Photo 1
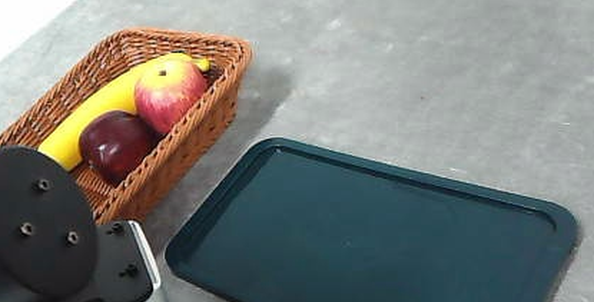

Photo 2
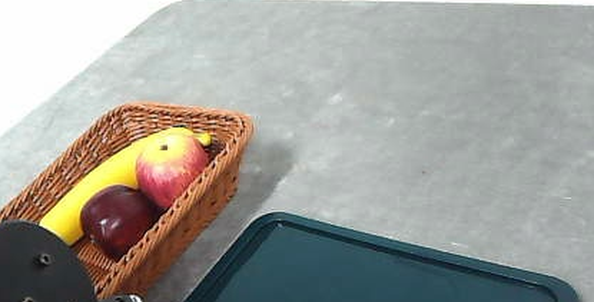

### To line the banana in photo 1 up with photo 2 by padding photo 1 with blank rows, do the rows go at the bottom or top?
Top.

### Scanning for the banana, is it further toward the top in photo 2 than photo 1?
No.

